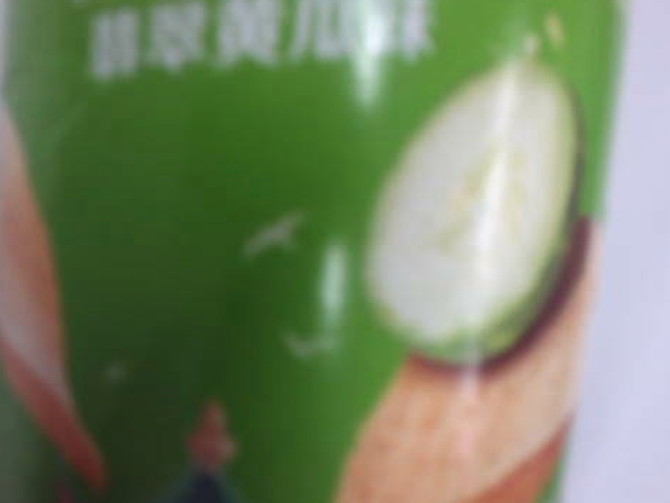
Could you estimate how far the tub located at (267, 175) is from the camera? 5.5 cm
